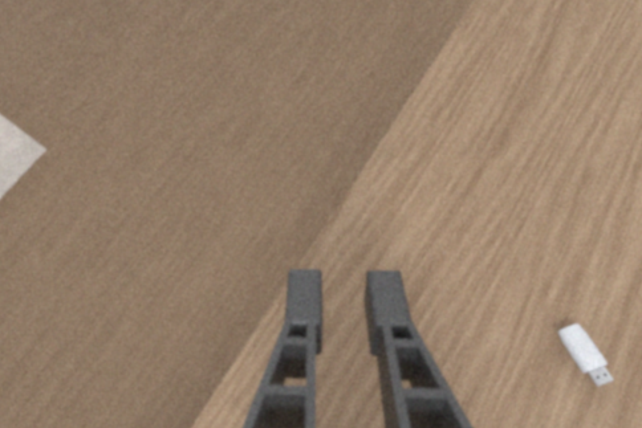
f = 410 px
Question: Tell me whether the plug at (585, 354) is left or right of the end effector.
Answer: right

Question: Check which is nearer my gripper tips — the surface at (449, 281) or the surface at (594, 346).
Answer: surface at (449, 281)

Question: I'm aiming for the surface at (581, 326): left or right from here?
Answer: right

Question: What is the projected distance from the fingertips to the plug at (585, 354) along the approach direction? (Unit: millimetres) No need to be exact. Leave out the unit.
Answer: 29

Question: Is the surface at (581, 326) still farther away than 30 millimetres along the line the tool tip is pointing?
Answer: Yep.

